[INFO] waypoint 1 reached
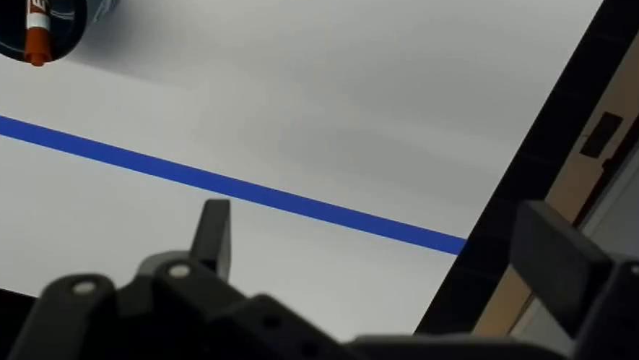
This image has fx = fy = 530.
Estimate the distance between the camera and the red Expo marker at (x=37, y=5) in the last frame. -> approx. 38.2 centimetres
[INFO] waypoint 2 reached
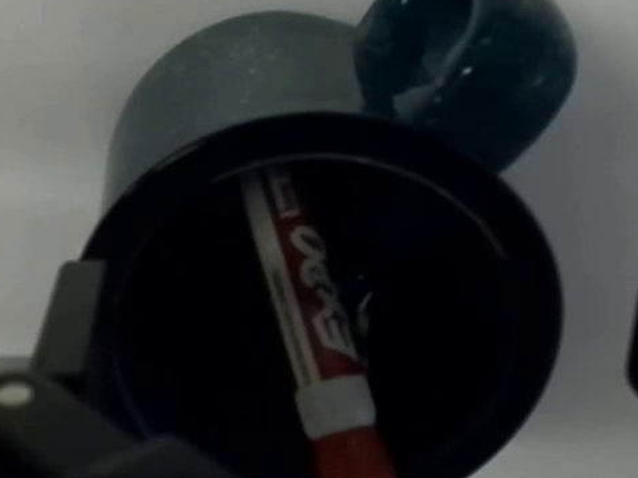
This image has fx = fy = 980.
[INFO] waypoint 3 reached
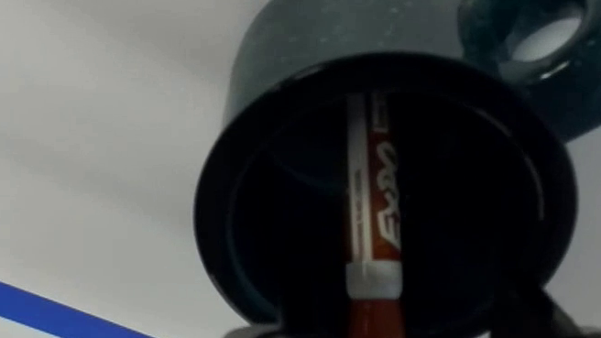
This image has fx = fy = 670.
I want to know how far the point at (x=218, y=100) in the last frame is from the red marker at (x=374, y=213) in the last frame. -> approx. 9.1 centimetres
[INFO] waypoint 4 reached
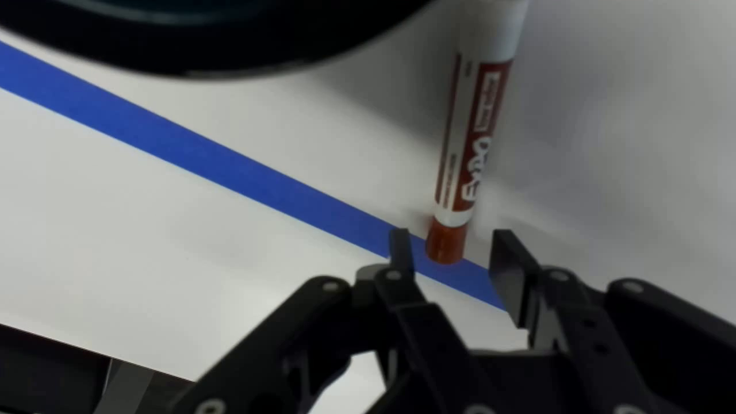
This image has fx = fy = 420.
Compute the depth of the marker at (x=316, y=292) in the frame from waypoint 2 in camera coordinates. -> approx. 22.9 centimetres
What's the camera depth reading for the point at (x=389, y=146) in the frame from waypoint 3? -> approx. 20.8 centimetres
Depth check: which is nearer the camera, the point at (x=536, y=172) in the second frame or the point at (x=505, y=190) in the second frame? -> the point at (x=505, y=190) in the second frame
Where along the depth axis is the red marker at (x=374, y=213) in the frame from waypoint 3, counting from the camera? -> approx. 20.1 centimetres
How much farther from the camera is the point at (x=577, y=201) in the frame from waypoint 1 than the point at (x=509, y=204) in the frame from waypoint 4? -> 138.7 centimetres
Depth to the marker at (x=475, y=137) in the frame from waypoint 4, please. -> approx. 14.3 centimetres
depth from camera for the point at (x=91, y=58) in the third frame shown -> approx. 25.2 centimetres
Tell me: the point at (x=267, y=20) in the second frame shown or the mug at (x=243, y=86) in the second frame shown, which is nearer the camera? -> the mug at (x=243, y=86) in the second frame shown
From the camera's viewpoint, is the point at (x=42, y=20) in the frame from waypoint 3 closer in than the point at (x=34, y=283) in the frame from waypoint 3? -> yes
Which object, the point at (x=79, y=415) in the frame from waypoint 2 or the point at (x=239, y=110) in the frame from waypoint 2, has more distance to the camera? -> the point at (x=239, y=110) in the frame from waypoint 2
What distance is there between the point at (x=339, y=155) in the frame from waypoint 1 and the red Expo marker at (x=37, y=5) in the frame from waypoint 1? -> approx. 30.1 centimetres
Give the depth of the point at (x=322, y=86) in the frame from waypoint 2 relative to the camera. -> approx. 20.9 centimetres
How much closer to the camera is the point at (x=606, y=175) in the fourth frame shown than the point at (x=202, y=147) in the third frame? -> 9.8 centimetres
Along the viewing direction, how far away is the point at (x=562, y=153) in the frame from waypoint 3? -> approx. 17.1 centimetres
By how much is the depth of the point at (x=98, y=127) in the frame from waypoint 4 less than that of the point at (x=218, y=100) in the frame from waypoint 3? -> 8.2 centimetres
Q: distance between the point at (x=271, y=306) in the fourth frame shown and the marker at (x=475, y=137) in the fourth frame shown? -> approx. 17.6 centimetres
